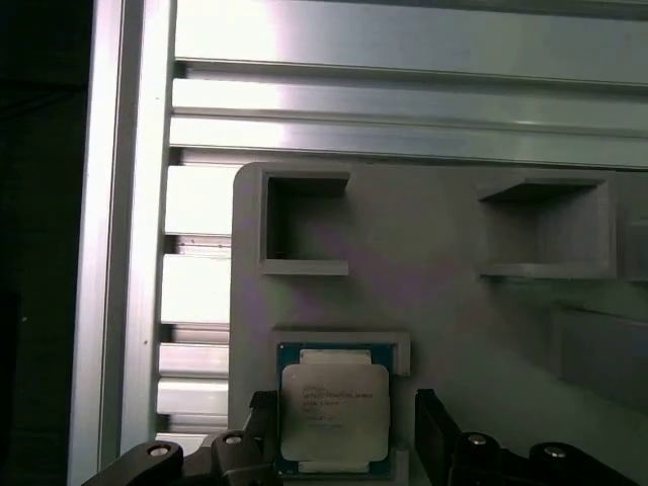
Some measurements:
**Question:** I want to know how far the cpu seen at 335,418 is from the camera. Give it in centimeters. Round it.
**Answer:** Looks like 16 centimeters.

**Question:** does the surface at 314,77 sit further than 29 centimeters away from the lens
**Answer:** No.

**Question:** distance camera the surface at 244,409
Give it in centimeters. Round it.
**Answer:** The depth is 17 centimeters.

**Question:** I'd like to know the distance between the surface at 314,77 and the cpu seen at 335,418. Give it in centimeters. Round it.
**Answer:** approx 15 centimeters

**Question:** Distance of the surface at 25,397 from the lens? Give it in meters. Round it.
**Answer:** 0.98 meters.

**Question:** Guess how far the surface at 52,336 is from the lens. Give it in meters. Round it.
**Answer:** The surface at 52,336 sits about 0.99 meters away.

